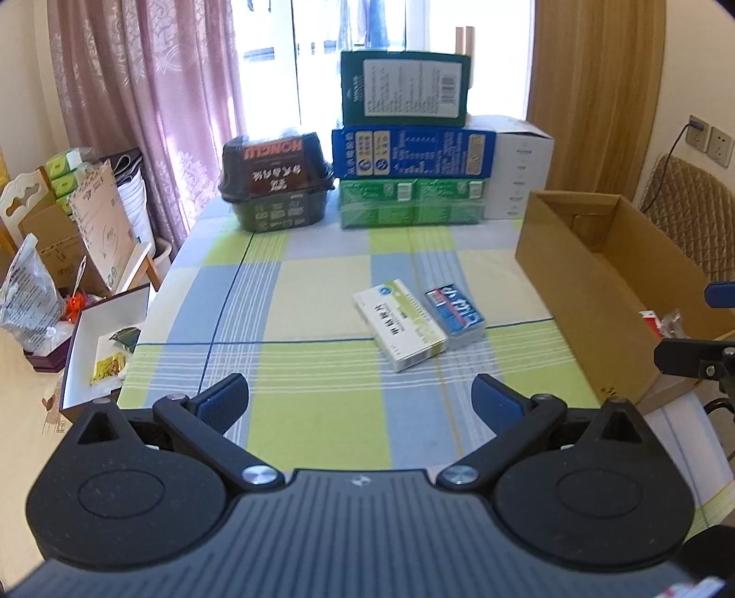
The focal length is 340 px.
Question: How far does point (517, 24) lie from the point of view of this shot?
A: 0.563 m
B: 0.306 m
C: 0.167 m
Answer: A

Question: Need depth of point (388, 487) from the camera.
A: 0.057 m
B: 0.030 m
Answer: A

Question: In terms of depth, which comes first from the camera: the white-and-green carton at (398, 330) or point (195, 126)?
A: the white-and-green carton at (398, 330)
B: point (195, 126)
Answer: A

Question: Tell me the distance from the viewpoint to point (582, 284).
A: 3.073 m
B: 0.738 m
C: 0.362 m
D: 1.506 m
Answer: C

